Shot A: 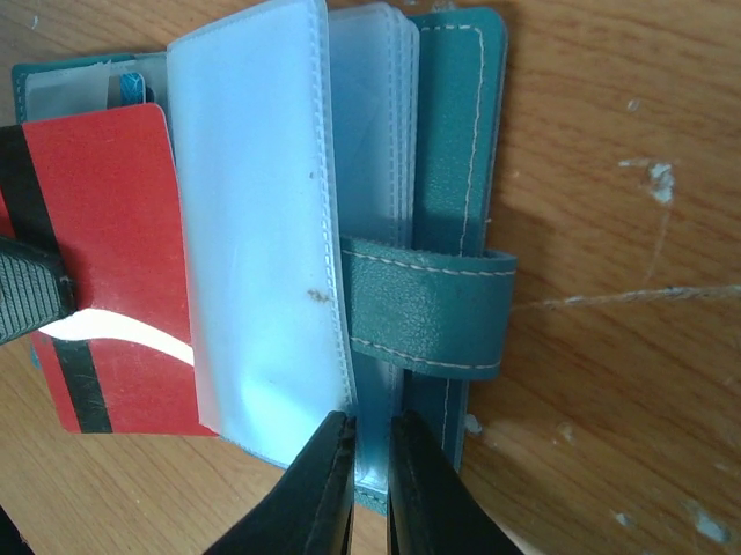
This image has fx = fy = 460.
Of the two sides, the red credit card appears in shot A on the left.
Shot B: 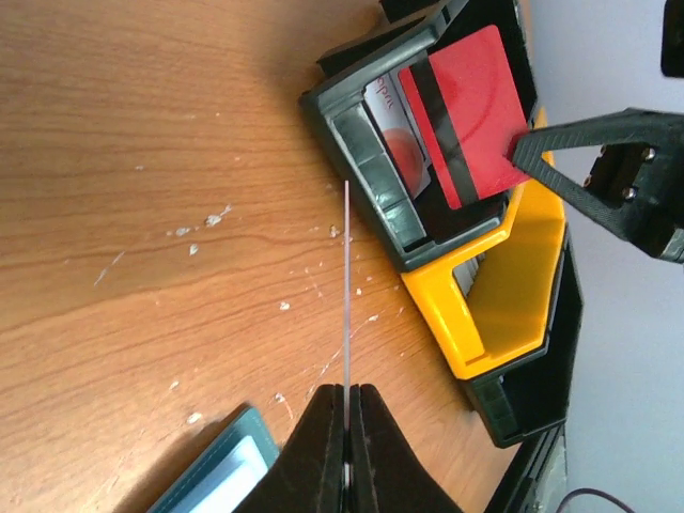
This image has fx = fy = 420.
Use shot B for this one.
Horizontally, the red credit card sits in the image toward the right.
